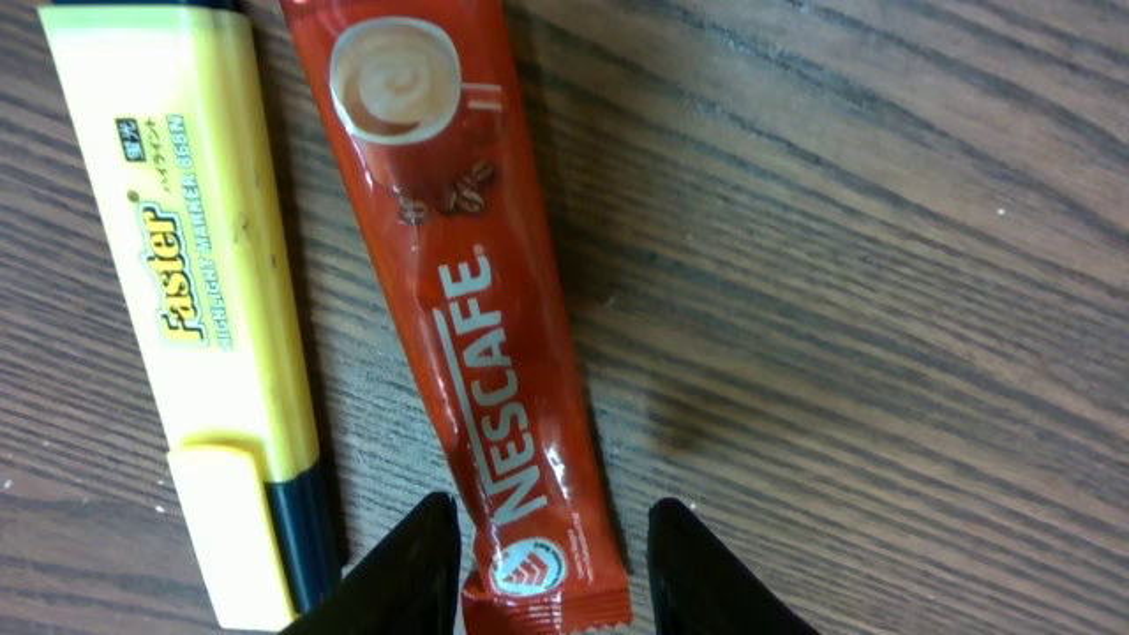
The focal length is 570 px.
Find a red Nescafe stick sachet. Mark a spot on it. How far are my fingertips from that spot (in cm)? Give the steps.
Where the fingertips would meet: pixel (558, 524), depth: about 9.5 cm
Red Nescafe stick sachet: pixel (406, 59), depth: about 7.7 cm
Ahead = object depth - fingertip depth = 7.7 - 9.5 = -1.8 cm
Right of the fingertips: about -2.0 cm
Down from the fingertips: about -6.9 cm
Straight-line distance = sqrt(ahead^2 + right^2 + down^2) = sqrt((-1.8)^2 + (-2.0)^2 + (-6.9)^2) = 7.4 cm
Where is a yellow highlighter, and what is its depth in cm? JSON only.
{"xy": [154, 59], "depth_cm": 7.6}
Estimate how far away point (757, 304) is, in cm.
9.6
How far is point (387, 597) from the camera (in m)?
0.061
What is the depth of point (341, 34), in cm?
7.6
